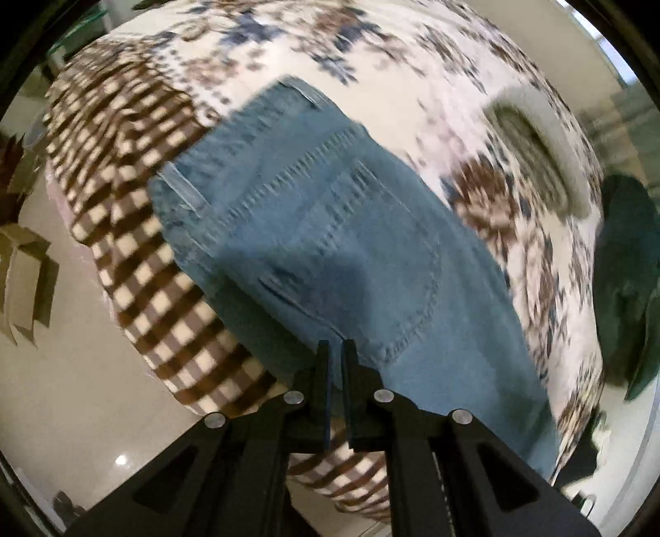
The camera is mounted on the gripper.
[request] Locate the back pocket and estimate the distance from the camera (mm).
[reply] <371, 256>, 213 millimetres
[request] Give a pixel on the jeans, and its distance along the optical axis in mm.
[reply] <330, 231>, 203 millimetres
